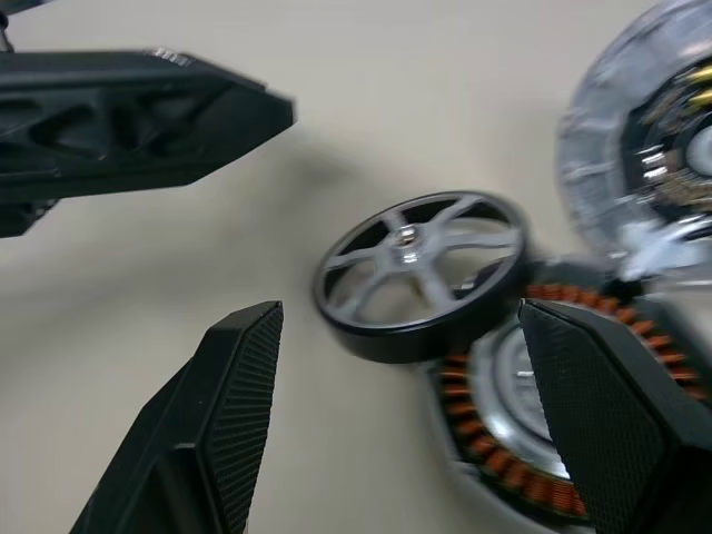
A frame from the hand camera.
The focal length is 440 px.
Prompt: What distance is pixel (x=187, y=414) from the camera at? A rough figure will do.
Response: The depth is 6 centimetres.

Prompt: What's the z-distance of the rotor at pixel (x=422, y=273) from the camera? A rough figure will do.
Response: Around 15 centimetres.

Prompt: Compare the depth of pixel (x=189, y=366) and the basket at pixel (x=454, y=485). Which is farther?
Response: I can't find the basket in this picture.

